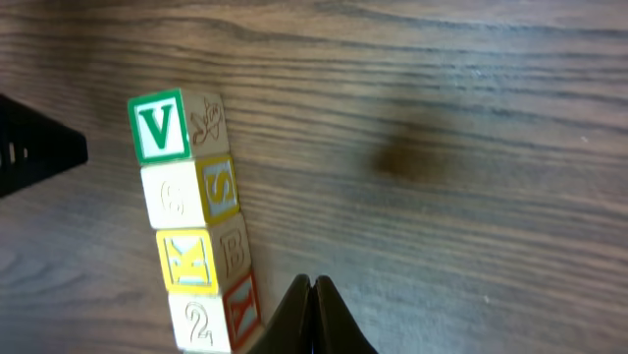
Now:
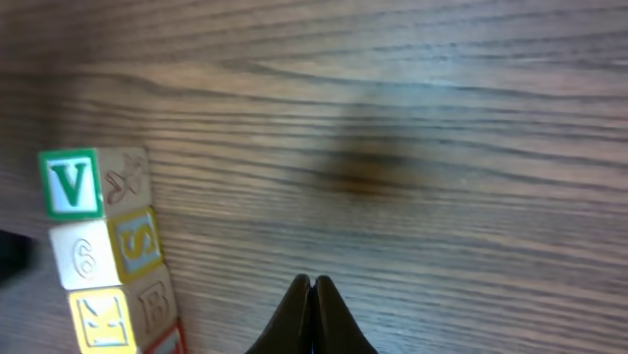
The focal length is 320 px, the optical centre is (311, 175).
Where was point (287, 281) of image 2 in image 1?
[367, 238]
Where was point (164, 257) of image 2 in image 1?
[240, 206]
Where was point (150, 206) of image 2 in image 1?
[229, 153]
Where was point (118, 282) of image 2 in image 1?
[204, 223]
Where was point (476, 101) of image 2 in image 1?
[613, 47]
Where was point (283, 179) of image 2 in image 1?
[371, 131]
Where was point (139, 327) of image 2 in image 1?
[221, 269]
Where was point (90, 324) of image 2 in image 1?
[175, 263]
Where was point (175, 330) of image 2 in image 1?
[249, 278]
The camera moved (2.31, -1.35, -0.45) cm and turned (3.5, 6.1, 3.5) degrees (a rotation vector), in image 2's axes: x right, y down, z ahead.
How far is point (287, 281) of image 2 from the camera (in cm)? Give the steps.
Match in image 1: (367, 238)
Lens distortion: small
With the camera's turn undone = (367, 238) rotated by (-3.5, -6.1, -3.5) degrees = (337, 255)
Parallax in x = 337 - 287 = 50 px
Pixels from centre = 337 - 311 = 26 px
Depth = (focal length * move right - pixels from centre * move ahead) / parallax = (320 * 2.31 - 26 * (-0.45)) / 50 = (739.2 - (-11.7)) / 50 = 750.9 / 50 = 15.0 cm
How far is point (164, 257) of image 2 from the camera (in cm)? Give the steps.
Match in image 1: (240, 206)
Lens distortion: small
With the camera's turn undone = (240, 206) rotated by (-3.5, -6.1, -3.5) degrees = (205, 233)
Parallax in x = 205 - 164 = 41 px
Pixels from centre = 205 - 311 = -106 px
Depth = (focal length * move right - pixels from centre * move ahead) / parallax = (320 * 2.31 - (-106) * (-0.45)) / 41 = (739.2 - 47.7) / 41 = 691.5 / 41 = 16.9 cm
